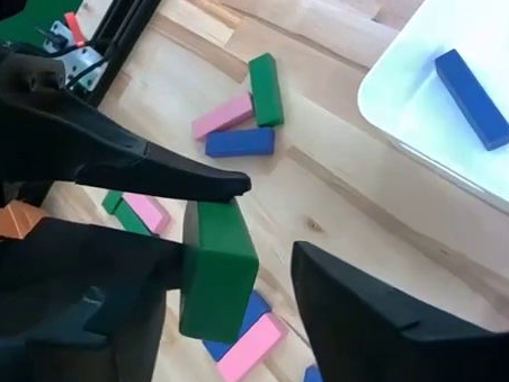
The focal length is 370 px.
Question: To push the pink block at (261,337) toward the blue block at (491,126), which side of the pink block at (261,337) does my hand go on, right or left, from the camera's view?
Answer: Left.

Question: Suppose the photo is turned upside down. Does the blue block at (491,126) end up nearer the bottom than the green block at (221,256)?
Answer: Yes.

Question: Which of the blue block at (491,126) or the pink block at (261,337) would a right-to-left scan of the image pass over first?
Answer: The blue block.

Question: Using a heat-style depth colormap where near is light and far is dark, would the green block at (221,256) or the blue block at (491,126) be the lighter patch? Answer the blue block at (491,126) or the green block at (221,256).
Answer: The green block.

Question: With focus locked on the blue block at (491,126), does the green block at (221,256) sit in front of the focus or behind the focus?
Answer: In front of the focus.

